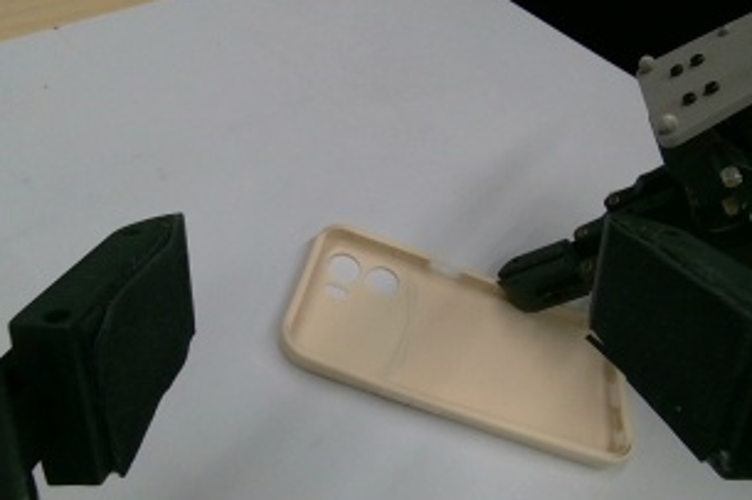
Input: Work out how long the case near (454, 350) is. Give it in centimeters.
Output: It's about 17.1 cm long.
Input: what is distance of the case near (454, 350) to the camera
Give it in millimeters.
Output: Estimated at 262 mm.
